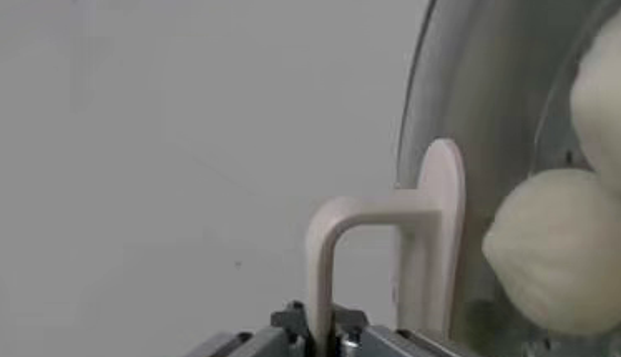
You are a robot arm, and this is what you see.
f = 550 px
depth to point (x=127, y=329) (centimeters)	47.8
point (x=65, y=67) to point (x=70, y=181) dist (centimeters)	9.7
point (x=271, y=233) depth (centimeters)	47.9
